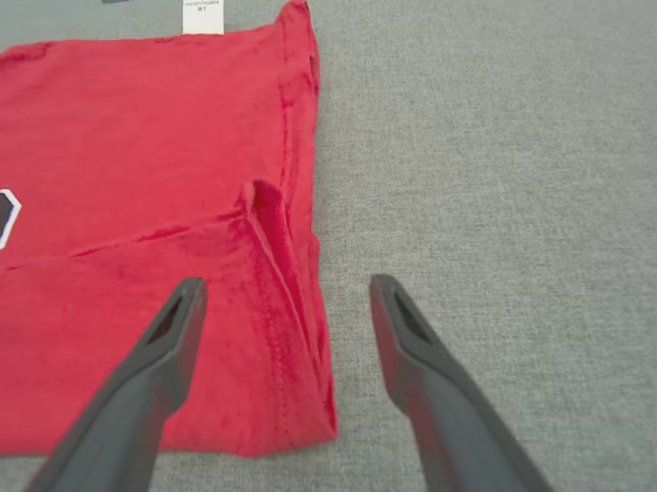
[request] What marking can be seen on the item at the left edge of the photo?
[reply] It has a black shape with a white angular border.
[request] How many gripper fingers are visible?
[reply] Two fingers
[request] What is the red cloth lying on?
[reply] The red cloth is lying on a grey surface.
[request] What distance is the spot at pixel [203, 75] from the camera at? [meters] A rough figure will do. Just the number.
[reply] 0.24
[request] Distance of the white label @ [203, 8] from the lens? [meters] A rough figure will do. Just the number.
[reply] 0.26
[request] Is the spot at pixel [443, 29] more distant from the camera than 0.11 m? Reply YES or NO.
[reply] YES.
